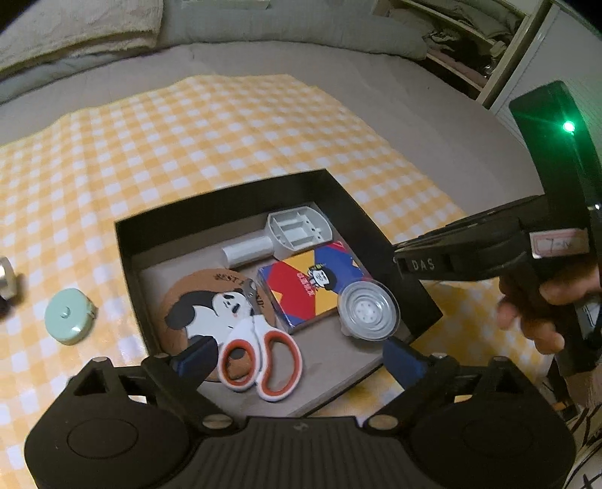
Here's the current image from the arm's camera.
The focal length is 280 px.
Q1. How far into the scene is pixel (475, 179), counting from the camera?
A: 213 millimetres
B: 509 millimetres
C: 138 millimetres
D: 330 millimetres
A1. B

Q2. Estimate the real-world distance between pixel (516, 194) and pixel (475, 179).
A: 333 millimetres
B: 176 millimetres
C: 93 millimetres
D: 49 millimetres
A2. B

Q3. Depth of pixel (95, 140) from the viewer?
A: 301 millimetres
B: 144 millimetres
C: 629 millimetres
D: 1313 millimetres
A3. A

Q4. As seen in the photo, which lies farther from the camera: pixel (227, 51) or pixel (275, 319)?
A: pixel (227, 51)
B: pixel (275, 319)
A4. A

